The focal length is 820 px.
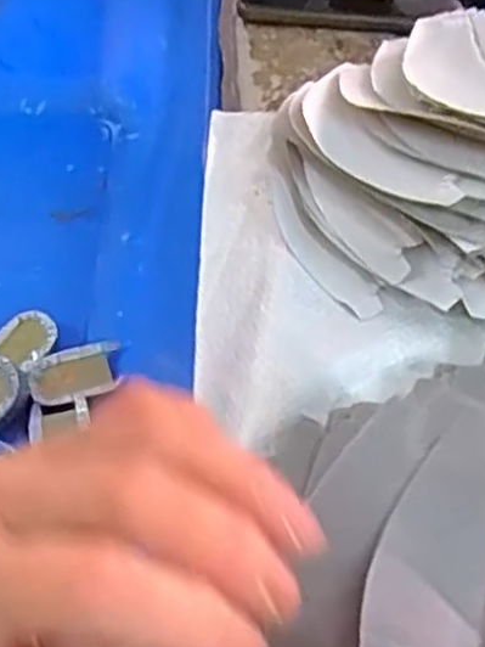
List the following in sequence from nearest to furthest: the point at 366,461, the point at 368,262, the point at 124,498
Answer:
the point at 124,498 → the point at 366,461 → the point at 368,262

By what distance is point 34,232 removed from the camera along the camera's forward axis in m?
0.719

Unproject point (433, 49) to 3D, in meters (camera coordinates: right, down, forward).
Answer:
(0.089, -0.128, 0.366)

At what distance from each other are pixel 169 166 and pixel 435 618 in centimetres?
53.2

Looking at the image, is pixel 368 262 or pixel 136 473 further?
pixel 368 262

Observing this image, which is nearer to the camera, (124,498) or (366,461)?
(124,498)

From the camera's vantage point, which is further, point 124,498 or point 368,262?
point 368,262

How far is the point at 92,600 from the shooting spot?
18.3cm

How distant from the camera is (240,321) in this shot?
1.170 ft

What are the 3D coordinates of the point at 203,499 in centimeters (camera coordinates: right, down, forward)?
(-0.9, 3.9, 19.4)

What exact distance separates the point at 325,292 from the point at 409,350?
43 mm

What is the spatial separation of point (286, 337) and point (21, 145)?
1.728 ft

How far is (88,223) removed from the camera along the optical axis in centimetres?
71.9

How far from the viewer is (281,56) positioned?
0.456m

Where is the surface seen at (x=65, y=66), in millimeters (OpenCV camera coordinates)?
(-174, -252, 775)

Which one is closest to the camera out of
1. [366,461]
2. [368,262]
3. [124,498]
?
[124,498]

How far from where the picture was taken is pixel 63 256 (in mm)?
705

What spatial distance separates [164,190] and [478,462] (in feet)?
1.636

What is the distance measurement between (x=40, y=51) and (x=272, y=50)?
15.40 inches

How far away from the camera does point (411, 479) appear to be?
24.9 cm

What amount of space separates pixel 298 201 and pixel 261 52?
0.138 m

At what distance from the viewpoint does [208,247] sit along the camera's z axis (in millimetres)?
398

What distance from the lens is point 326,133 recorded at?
34.9 centimetres
